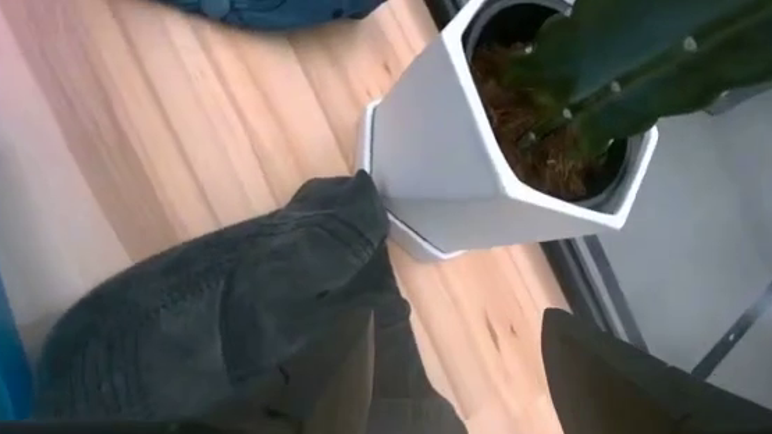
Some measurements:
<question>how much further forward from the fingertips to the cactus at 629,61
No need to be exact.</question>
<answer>4 inches</answer>
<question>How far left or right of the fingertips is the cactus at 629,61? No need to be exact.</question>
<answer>3 inches to the right</answer>
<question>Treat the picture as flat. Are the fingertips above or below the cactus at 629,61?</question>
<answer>below</answer>
